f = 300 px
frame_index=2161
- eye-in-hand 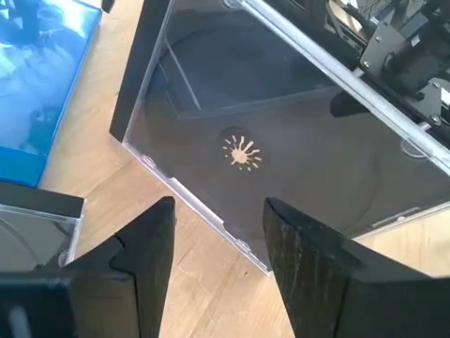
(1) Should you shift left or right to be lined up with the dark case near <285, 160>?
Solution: right
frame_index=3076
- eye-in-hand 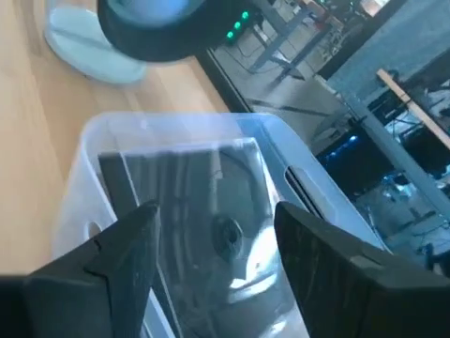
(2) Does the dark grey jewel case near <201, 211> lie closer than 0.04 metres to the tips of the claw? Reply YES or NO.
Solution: NO.
